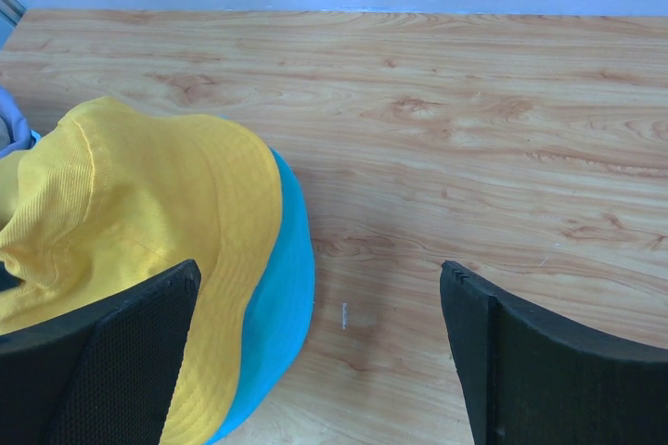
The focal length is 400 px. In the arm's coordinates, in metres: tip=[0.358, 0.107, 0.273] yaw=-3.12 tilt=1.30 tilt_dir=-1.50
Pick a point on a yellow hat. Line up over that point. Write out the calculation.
Yellow hat: pixel (138, 192)
Where the gripper would land: (384, 351)
Offset right in the picture ≈ -0.084 m
Offset up in the picture ≈ 0.042 m
Picture right, in the arm's axes = (cos(yaw), sin(yaw)) = (cos(-3.12), sin(-3.12)) = (-1.000, -0.022)
Picture up, in the arm's axes = (-sin(yaw), cos(yaw)) = (0.022, -1.000)
Move = offset right × picture right + offset up × picture up = -0.084 × (-1.000, -0.022) + 0.042 × (0.022, -1.000) = (0.085, -0.040) m
Goal = tip + move = (0.358, 0.107) + (0.085, -0.040) = (0.443, 0.067) m
Distance to move = √(0.085² + (-0.040)²) = 0.094 m
Already lined up (within 0.02 m)? 0.094 ≥ 0.02, so no
